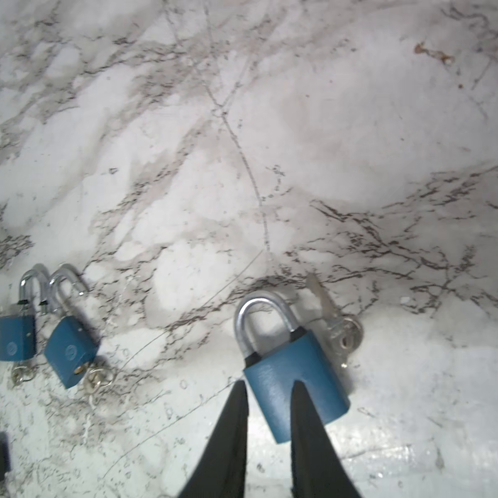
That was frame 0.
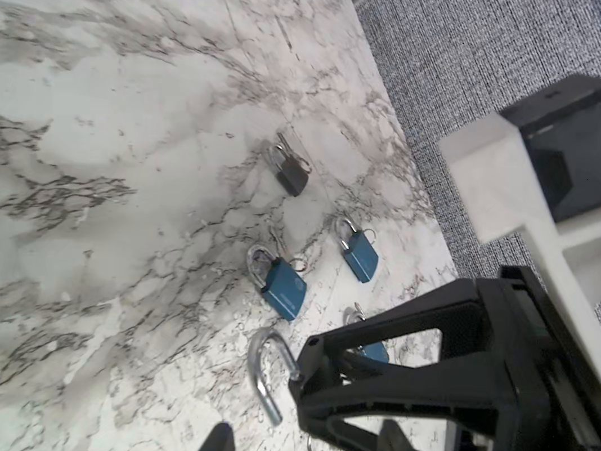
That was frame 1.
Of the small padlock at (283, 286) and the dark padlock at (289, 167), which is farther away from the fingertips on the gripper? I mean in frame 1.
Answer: The dark padlock.
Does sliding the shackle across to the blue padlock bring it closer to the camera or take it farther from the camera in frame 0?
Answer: Farther.
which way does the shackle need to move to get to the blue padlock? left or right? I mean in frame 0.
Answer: Left.
